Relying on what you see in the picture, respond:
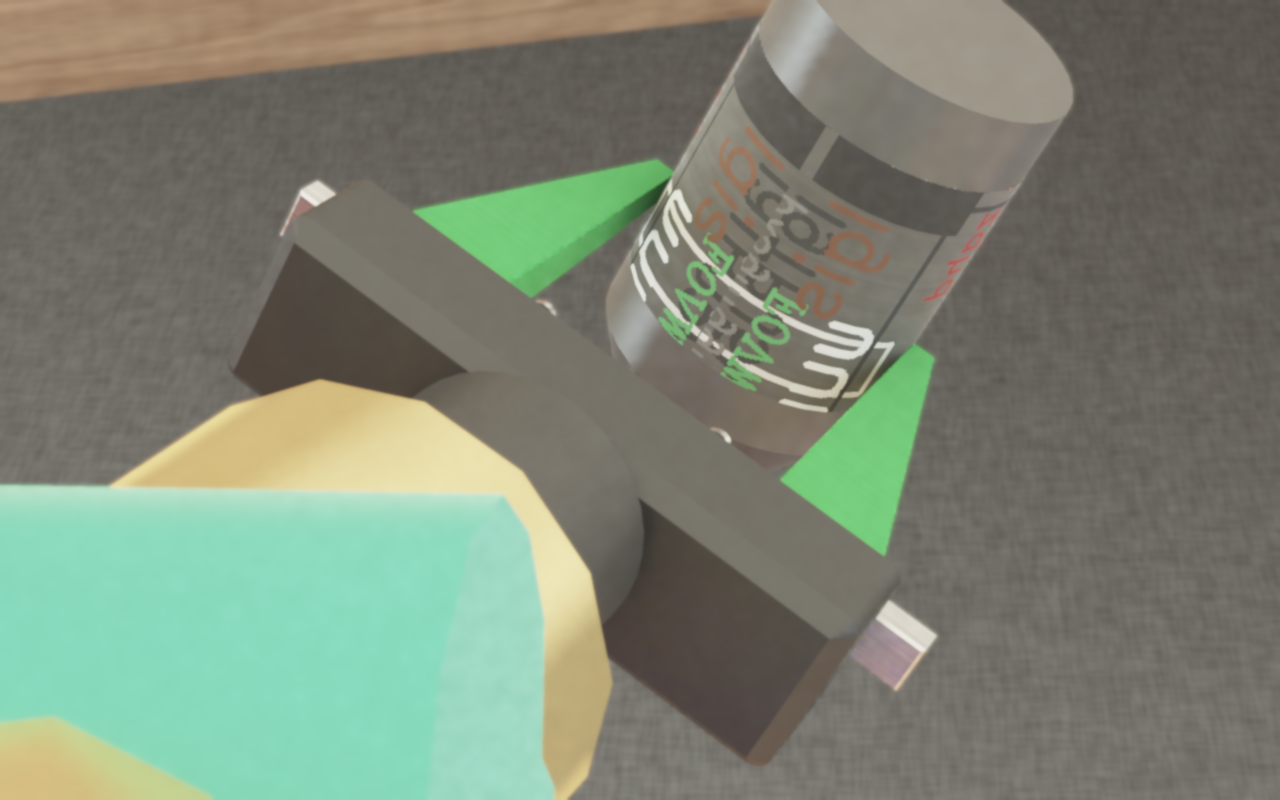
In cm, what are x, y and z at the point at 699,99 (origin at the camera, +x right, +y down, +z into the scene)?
(7.1, -36.0, 304.0)

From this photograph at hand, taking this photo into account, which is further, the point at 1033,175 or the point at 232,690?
the point at 1033,175

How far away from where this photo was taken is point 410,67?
314.6 centimetres

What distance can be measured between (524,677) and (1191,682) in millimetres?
1932

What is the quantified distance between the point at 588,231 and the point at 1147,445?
6.751 ft

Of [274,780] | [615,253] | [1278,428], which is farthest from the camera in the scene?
[615,253]

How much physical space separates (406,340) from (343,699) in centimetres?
13.7

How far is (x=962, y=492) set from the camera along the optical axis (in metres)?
2.39

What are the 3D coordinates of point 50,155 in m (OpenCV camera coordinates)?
(-0.700, -0.290, 3.013)

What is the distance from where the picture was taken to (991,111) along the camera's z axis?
1.382 ft

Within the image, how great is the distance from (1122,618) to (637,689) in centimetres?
43.2

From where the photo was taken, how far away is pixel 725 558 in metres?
0.37

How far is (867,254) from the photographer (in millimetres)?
434

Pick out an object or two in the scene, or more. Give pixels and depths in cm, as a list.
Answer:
- bottle [830, 208]: 43.0 cm

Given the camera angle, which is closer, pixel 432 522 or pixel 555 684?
pixel 432 522

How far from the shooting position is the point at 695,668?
377 millimetres

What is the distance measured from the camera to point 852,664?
86.62 inches

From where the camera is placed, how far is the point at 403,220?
0.39m
